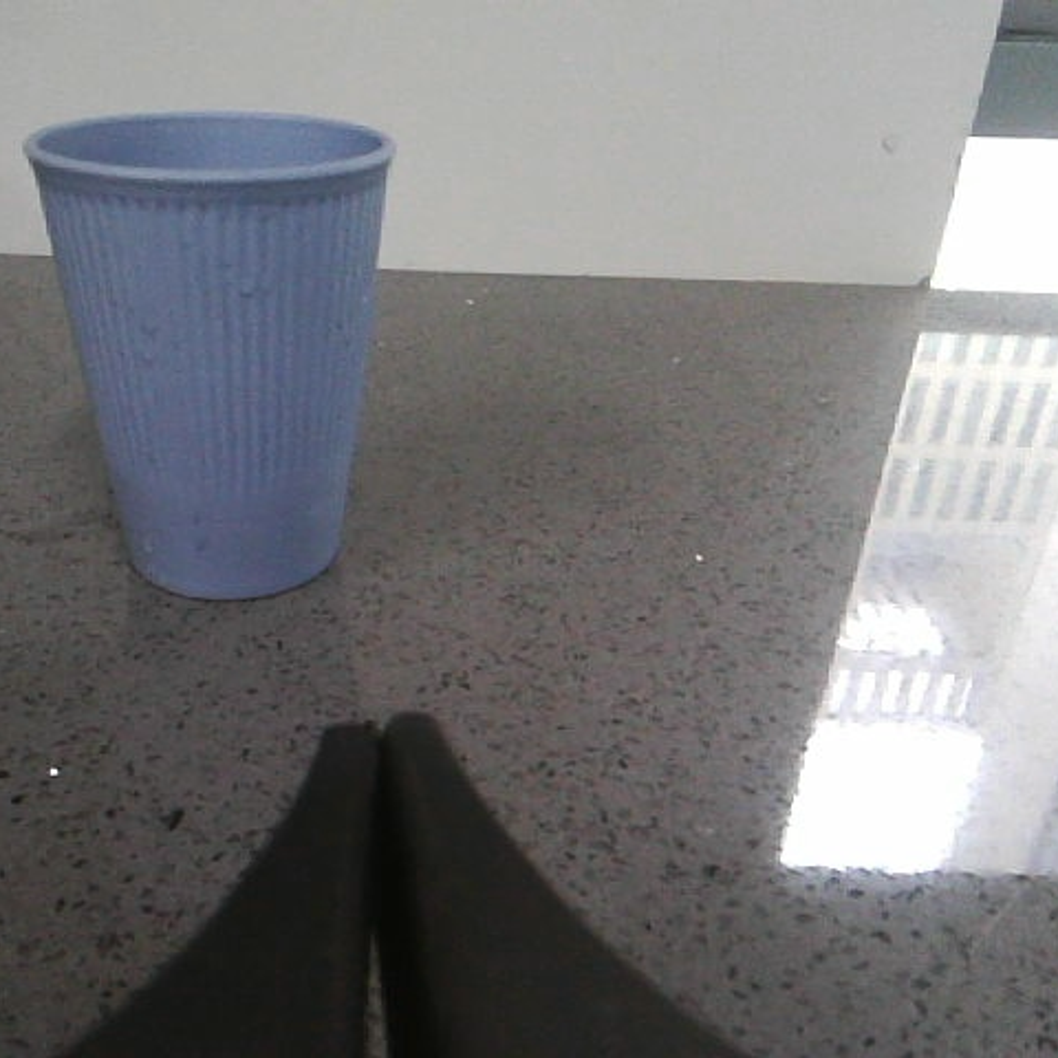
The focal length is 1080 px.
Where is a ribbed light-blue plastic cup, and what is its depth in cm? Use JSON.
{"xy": [221, 355], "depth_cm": 23.3}
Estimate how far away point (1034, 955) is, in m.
0.18
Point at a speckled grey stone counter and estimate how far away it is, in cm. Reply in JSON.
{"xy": [624, 640], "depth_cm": 26.2}
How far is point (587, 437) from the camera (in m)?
0.37
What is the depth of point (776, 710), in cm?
24.1
